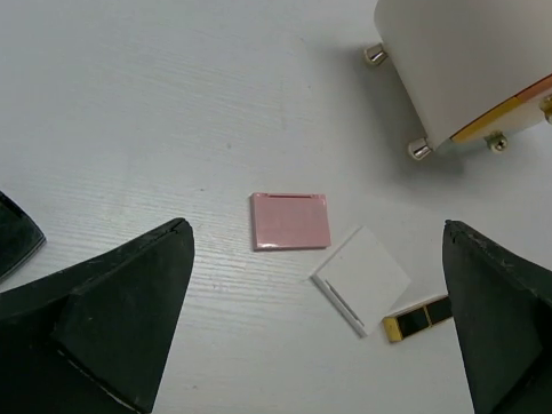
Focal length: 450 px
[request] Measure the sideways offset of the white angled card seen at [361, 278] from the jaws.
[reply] Right: 1.3 in
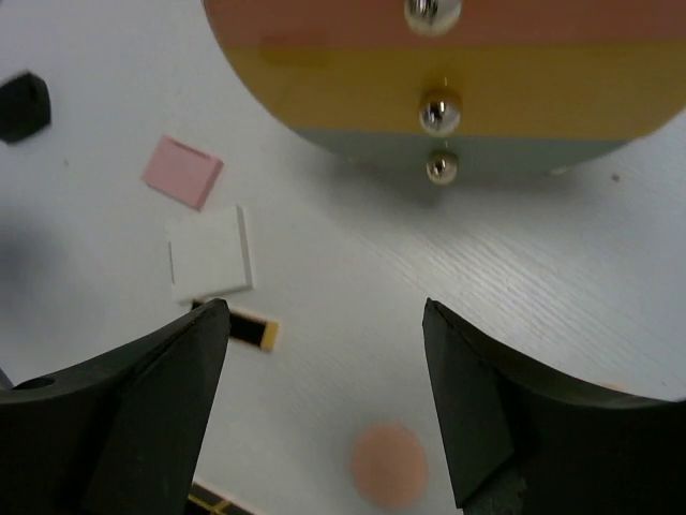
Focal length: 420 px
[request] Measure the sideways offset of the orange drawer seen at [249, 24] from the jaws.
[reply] Left: 1.5 in
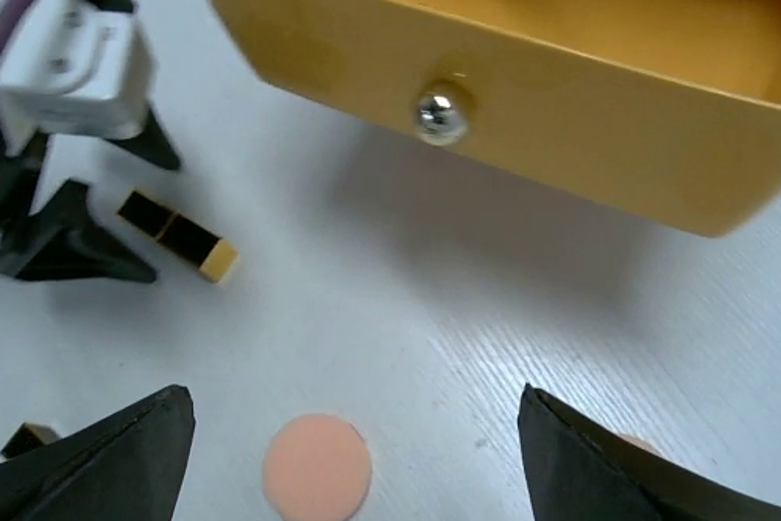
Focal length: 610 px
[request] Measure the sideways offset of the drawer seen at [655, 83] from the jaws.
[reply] Right: 3.4 in
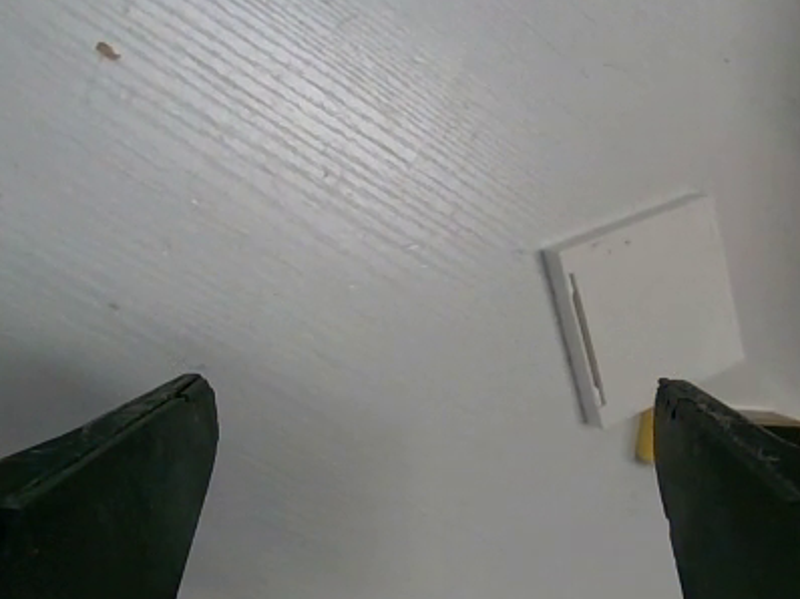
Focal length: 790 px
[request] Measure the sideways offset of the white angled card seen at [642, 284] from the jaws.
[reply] Right: 3.1 in
